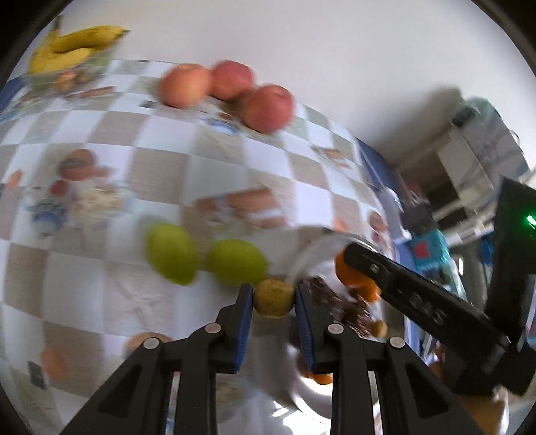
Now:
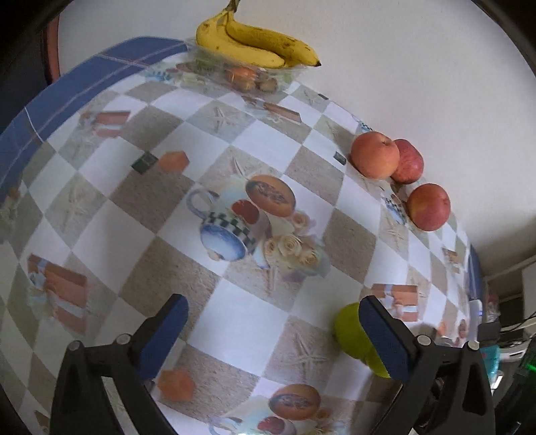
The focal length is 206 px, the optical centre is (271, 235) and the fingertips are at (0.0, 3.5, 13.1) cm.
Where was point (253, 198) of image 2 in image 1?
[64, 175]
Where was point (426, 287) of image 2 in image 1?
[287, 186]
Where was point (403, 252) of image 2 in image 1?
[235, 158]
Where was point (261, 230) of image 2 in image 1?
[70, 197]
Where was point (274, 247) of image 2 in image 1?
[81, 206]
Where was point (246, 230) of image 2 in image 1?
[60, 203]
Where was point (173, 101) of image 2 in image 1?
[14, 132]
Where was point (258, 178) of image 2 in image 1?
[68, 157]
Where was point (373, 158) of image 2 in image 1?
[177, 88]
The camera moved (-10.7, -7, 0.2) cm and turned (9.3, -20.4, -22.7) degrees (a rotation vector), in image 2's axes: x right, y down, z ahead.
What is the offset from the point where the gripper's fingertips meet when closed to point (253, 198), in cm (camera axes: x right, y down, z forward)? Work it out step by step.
Match in image 1: (64, 175)
Lens distortion: too large to triangulate
Depth by eye ≈ 19.8 cm
Right of the camera = (x − centre x) × depth / focal length = (253 − 271) × 19.8 / 206 = -1.7 cm
Down from the camera = (y − centre y) × depth / focal length = (198 − 235) × 19.8 / 206 = -3.6 cm
Offset = (right, down, depth) − fingertips = (-1.7, -3.6, 19.8) − (0.0, 3.5, 13.1) = (-1.7, -7.1, 6.7) cm
Between the fingers? no
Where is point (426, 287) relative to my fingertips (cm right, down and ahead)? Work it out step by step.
Match in image 1: (287, 186)
Lens distortion: too large to triangulate
Depth by eye ≈ 23.6 cm
Right of the camera ≈ 23.0 cm
Down from the camera ≈ 7.8 cm
Offset = (right, down, depth) − fingertips = (23.0, 7.8, 23.6) − (0.0, 3.5, 13.1) = (23.0, 4.3, 10.5) cm
Between the fingers? no
